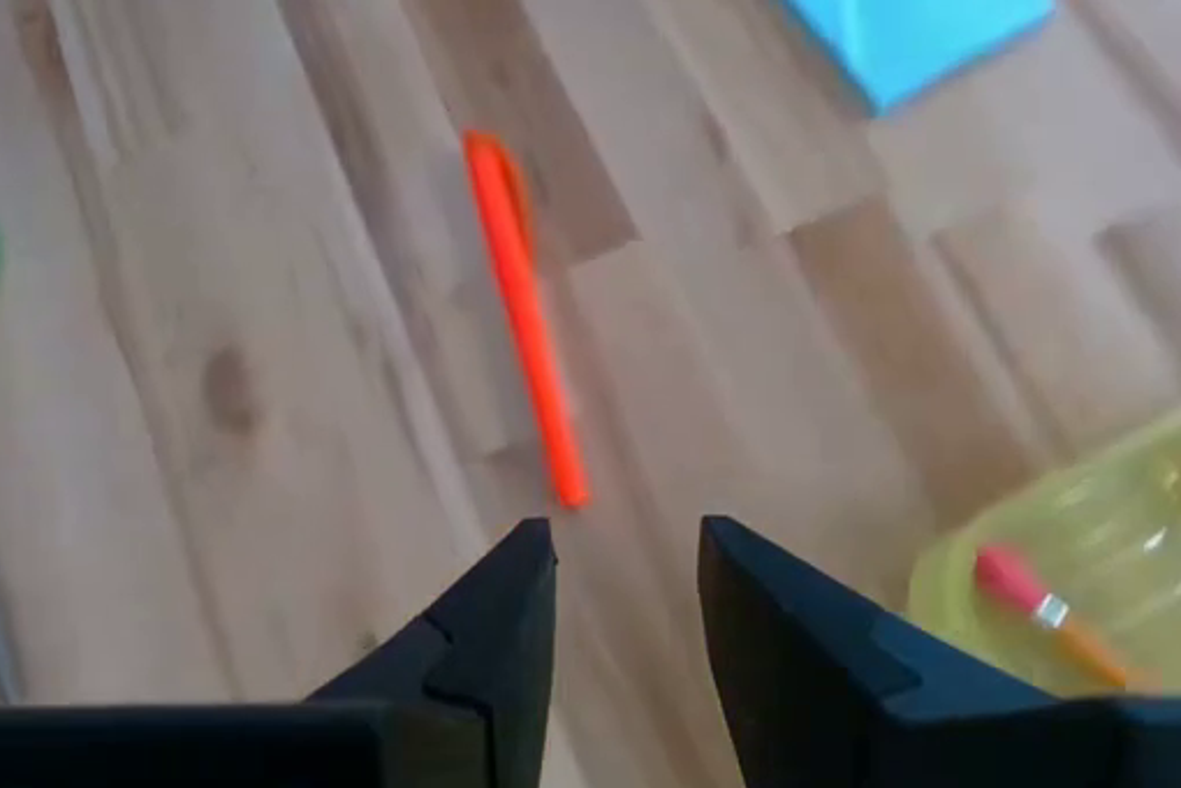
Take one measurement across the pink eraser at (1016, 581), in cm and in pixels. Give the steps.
Physical span ≈ 2.3 cm
Edges: (977, 556), (1042, 599)
Apparent span = √((1042 − 977)² + (599 − 556)²) = 78 px
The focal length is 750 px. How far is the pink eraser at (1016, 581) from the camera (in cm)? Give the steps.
Depth = focal length × physical span ÷ apparent span = 750 × 2.3 ÷ 78 = 22.1 cm
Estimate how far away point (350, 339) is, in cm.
25.9
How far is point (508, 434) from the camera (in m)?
0.247
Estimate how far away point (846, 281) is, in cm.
25.1
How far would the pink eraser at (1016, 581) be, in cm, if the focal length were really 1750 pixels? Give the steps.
Depth = focal length × physical span ÷ apparent span = 1750 × 2.3 ÷ 78 = 51.6 cm
